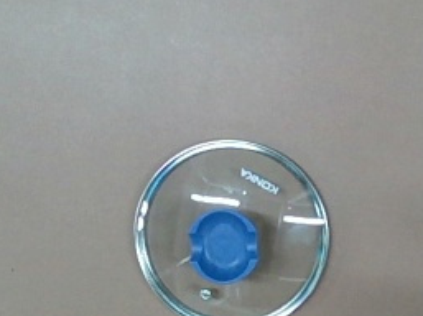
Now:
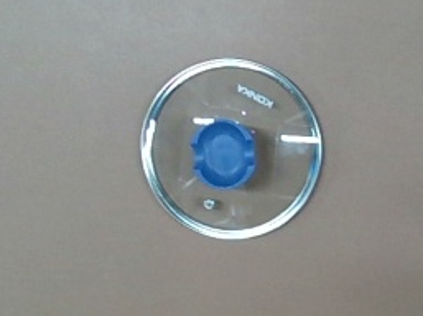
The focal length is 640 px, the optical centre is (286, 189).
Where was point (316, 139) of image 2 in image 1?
[323, 221]
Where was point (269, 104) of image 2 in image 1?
[274, 190]
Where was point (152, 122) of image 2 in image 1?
[147, 205]
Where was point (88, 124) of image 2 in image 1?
[78, 201]
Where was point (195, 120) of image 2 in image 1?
[193, 198]
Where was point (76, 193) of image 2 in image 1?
[62, 274]
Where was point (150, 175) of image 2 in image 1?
[143, 259]
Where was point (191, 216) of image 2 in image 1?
[186, 305]
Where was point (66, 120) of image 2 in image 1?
[55, 197]
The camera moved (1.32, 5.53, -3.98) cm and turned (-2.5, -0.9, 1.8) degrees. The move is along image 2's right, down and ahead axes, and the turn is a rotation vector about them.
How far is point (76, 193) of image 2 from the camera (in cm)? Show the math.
In image 1: (62, 274)
Lens distortion: small
Corrected for the turn = (62, 274) rotated by (2.5, 0.9, -1.8) degrees = (77, 252)
Parallax in y = 252 − 193 = 59 px
Pixels from centre = 252 − 189 = 63 px
Depth = (focal length × move down − pixels from centre × move ahead) ÷ parallax = (640 × 5.53 − 63 × (-3.98)) ÷ 59 = (3539.2 − (-250.74)) ÷ 59 = 3789.94 ÷ 59 = 64.2 cm
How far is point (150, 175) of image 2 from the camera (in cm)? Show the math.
In image 1: (143, 259)
Lens distortion: small
Corrected for the turn = (143, 259) rotated by (2.5, 0.9, -1.8) degrees = (156, 235)
Parallax in y = 235 − 175 = 60 px
Pixels from centre = 235 − 189 = 46 px
Depth = (focal length × move down − pixels from centre × move ahead) ÷ parallax = (640 × 5.53 − 46 × (-3.98)) ÷ 60 = (3539.2 − (-183.08)) ÷ 60 = 3722.28 ÷ 60 = 62.0 cm
